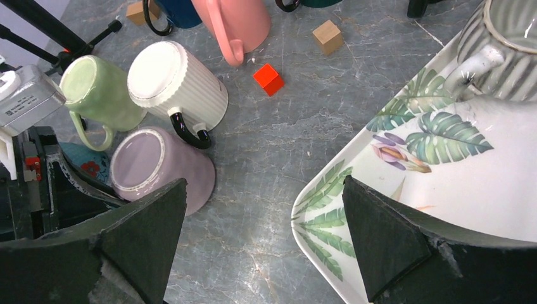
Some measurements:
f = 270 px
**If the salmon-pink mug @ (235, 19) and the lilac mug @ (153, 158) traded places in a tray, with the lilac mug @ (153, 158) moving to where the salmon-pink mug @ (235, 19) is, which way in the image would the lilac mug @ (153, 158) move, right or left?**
right

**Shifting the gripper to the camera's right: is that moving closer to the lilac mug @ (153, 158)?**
no

